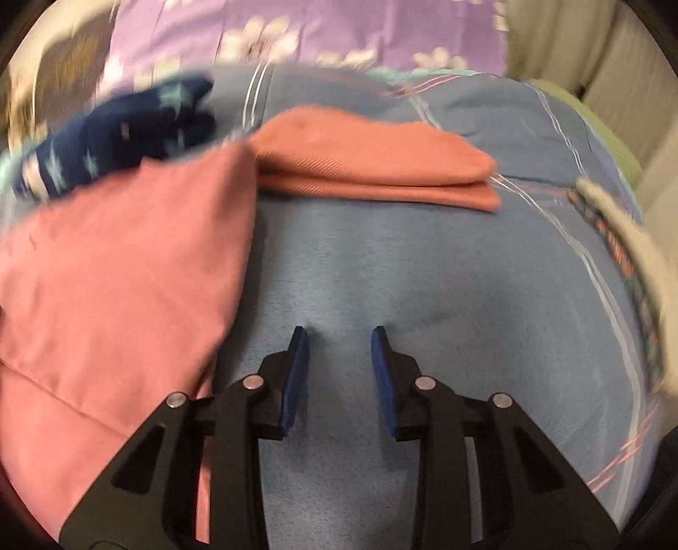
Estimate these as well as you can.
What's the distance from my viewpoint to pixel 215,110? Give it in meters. 0.299 m.
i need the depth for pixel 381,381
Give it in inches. 3.3 in.
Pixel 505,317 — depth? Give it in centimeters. 11.7 cm.
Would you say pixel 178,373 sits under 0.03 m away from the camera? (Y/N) N.
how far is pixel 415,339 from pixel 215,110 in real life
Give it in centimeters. 38.9 cm.
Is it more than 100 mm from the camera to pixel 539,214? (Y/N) Y.
